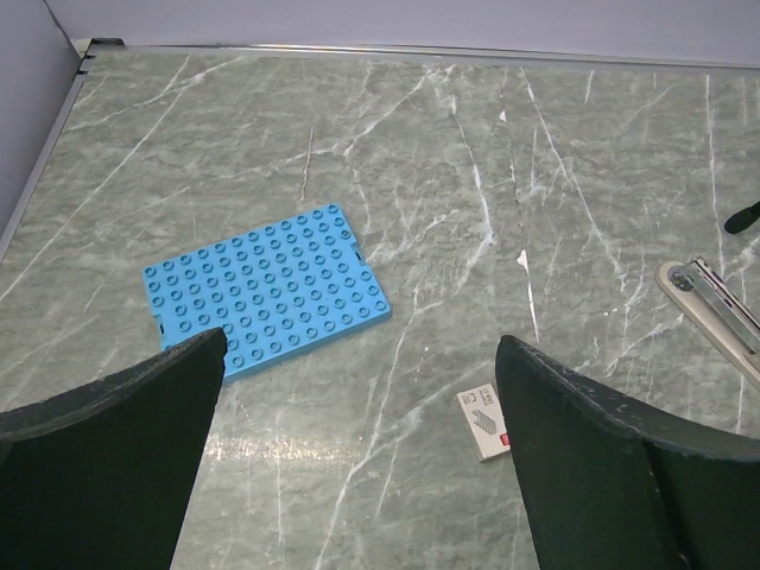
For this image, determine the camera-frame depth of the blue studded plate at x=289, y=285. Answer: 41.5cm
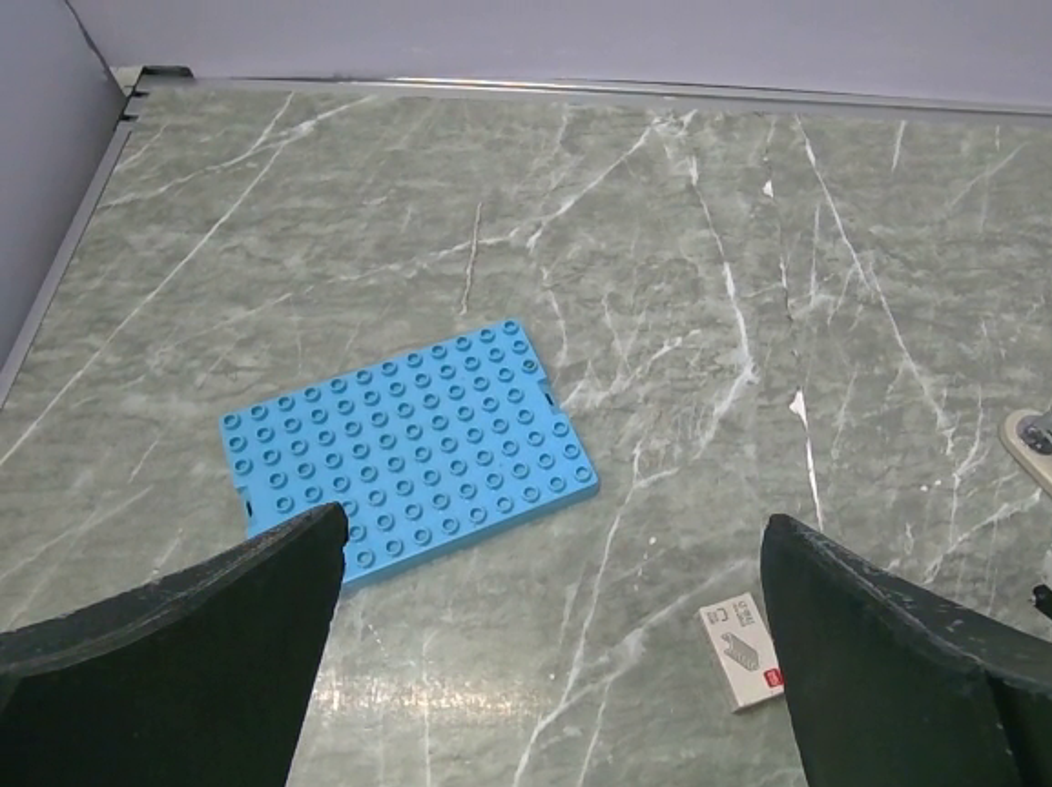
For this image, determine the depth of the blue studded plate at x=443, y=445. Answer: 41.8cm
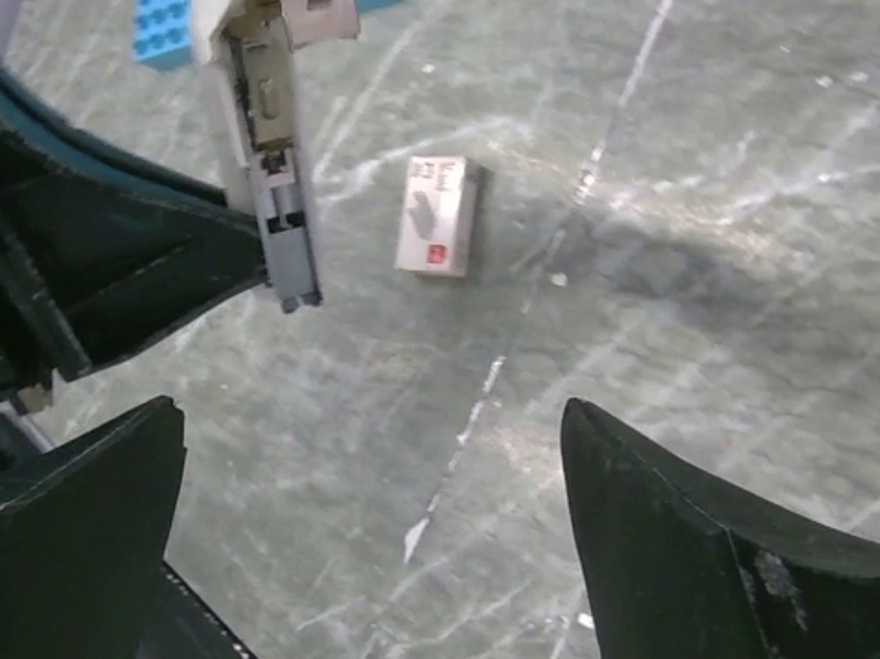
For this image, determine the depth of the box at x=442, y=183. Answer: 33.0cm
